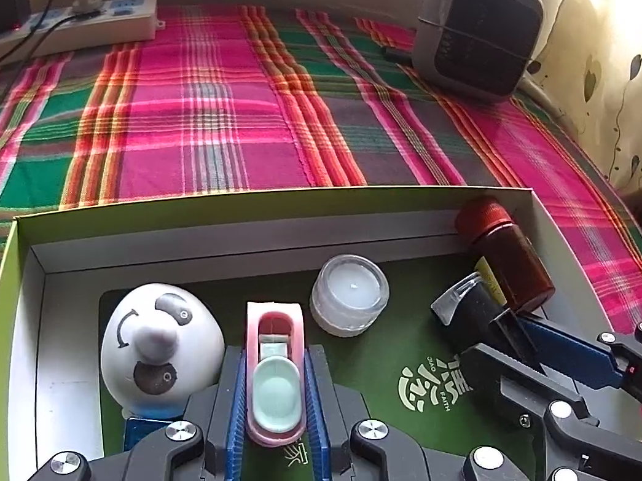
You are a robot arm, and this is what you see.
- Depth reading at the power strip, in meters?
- approximately 0.228m
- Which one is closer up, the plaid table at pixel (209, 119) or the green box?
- the green box
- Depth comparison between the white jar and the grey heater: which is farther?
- the grey heater
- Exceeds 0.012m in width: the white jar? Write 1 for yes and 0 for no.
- 1
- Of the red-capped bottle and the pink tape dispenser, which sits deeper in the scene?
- the red-capped bottle
